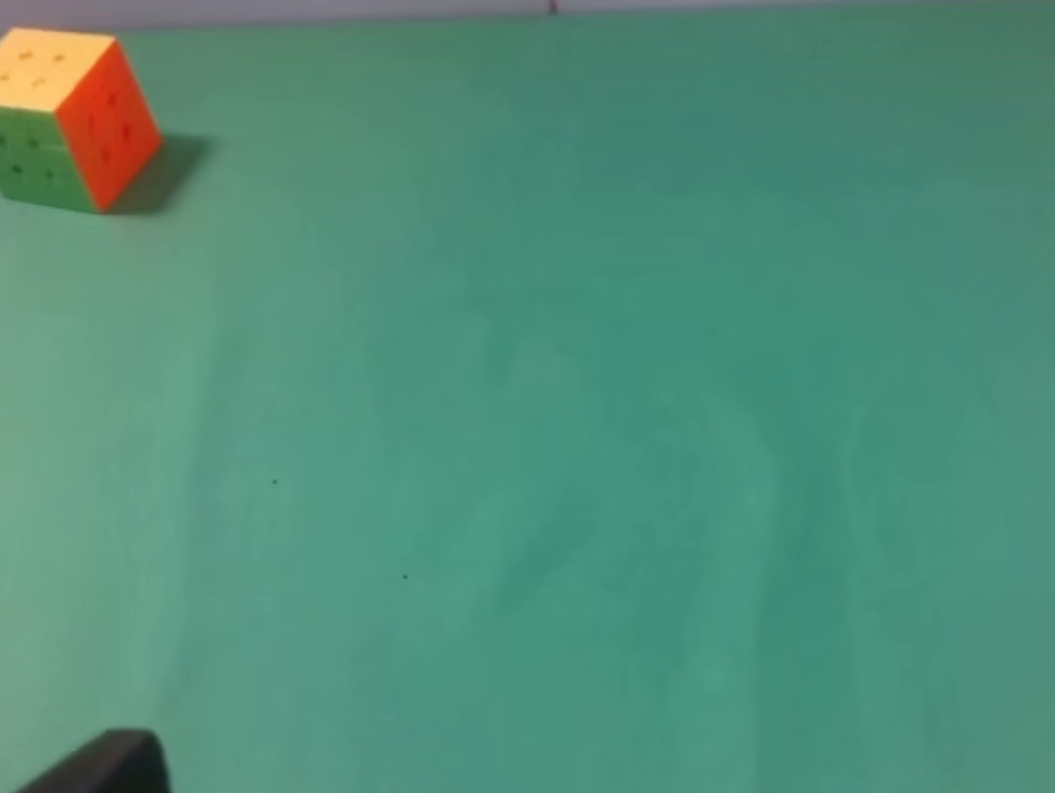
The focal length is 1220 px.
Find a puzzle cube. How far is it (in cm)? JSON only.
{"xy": [57, 117], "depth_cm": 53.4}
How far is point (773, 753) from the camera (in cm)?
38.0
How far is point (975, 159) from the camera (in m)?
0.563
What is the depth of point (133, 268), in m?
0.545
